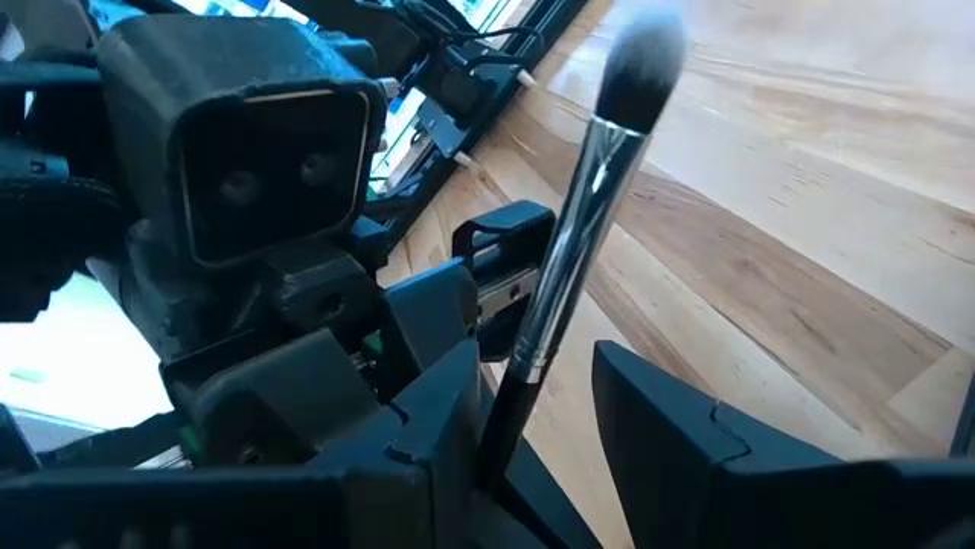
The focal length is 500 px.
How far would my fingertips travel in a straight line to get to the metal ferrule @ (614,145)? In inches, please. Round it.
2 inches in a straight line.
